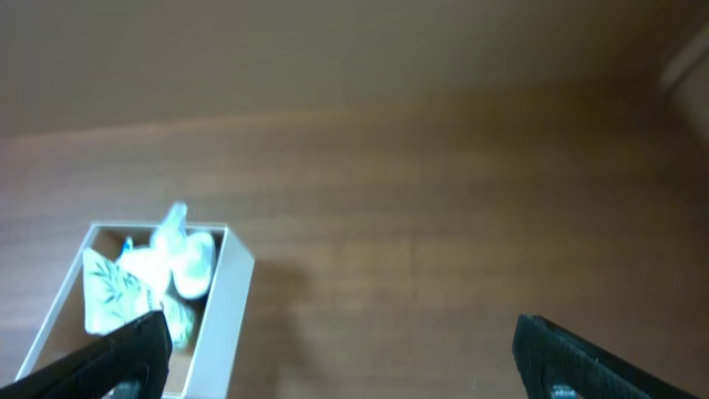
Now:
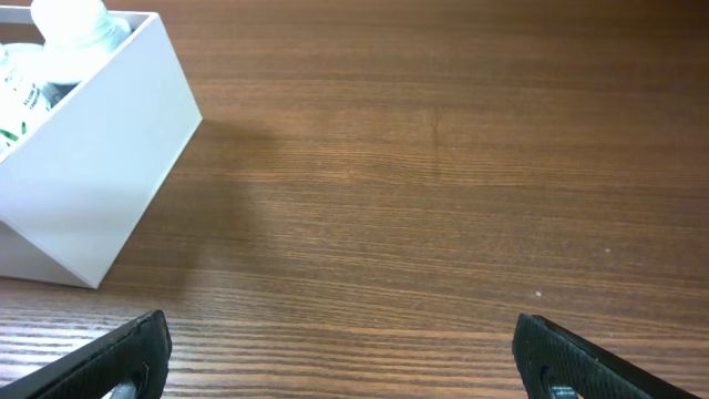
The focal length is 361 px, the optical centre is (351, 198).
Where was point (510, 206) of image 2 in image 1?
[460, 321]
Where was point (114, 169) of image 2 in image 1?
[223, 336]
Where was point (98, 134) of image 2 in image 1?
[215, 326]
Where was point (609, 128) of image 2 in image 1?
[530, 244]
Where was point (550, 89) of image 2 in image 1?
[492, 208]
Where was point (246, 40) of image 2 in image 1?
[268, 171]
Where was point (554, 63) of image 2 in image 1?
[497, 179]
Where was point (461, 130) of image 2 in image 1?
[430, 256]
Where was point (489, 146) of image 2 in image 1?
[448, 270]
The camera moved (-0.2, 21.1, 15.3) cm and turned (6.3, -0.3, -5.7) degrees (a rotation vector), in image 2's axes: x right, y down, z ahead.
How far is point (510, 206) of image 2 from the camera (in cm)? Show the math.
Same point in image 1: (460, 321)
Lens distortion: small
Without the rotation = (460, 321) rotated by (-6.3, 0.3, 5.7) degrees = (452, 378)
Disparity in y = 378 − 206 = 172 px
Pixels from centre = 378 − 198 = 180 px
Depth = (focal length × move down − pixels from centre × move ahead) ÷ disparity = (361 × 21.1 − 180 × 15.3) ÷ 172 = (7617.1 − 2754) ÷ 172 = 4863.1 ÷ 172 = 28.3 cm
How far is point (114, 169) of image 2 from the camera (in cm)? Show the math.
Same point in image 1: (223, 336)
Lens distortion: small
Without the rotation = (223, 336) rotated by (-6.3, 0.3, 5.7) degrees = (203, 369)
Disparity in y = 369 − 169 = 200 px
Pixels from centre = 369 − 198 = 171 px
Depth = (focal length × move down − pixels from centre × move ahead) ÷ disparity = (361 × 21.1 − 171 × 15.3) ÷ 200 = (7617.1 − 2616.3) ÷ 200 = 5000.8 ÷ 200 = 25.0 cm
